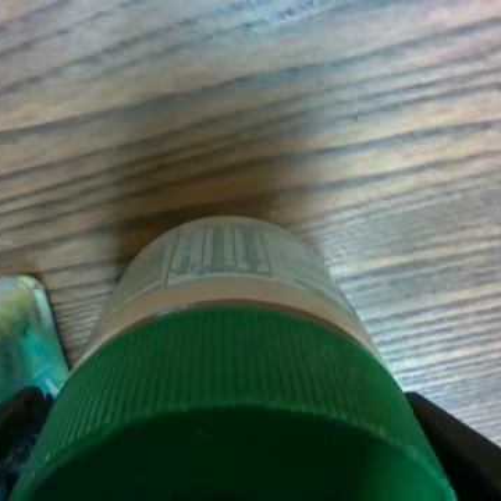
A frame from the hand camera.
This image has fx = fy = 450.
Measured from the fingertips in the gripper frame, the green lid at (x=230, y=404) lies 0.0 cm right, 3.0 cm up and 2.9 cm back.
